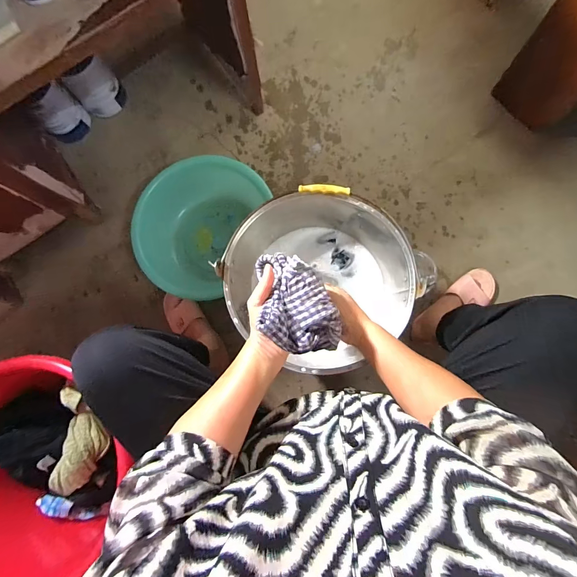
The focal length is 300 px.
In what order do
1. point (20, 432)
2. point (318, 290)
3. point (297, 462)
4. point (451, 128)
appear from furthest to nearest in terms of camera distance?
point (451, 128) > point (20, 432) > point (318, 290) > point (297, 462)

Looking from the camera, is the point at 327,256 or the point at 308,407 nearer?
the point at 308,407

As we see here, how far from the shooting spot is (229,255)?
1.819ft

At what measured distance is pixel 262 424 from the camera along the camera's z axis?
0.439 meters

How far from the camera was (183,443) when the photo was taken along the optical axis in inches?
13.47

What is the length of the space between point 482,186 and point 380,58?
471mm

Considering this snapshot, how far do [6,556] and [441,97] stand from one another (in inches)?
55.58

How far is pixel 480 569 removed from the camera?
0.210 metres

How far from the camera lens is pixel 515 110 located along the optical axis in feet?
2.634

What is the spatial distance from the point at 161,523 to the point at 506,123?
110.0 cm

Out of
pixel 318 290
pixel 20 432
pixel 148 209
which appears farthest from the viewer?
pixel 148 209

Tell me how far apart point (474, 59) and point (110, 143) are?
3.584 feet

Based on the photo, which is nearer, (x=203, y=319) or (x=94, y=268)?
(x=203, y=319)

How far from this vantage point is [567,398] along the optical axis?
0.446 metres

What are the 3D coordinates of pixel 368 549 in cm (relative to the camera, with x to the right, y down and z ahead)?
(6.1, 19.9, 23.1)

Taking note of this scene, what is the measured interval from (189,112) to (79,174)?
370 millimetres

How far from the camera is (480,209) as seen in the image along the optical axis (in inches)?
31.97

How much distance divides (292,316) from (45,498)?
2.102ft

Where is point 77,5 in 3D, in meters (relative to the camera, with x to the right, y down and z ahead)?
(-0.354, -0.476, 0.510)

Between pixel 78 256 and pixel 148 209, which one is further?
pixel 78 256

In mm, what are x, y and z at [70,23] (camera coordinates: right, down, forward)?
(-359, -437, 501)

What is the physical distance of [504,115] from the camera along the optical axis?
82.5cm

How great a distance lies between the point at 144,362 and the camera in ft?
1.309
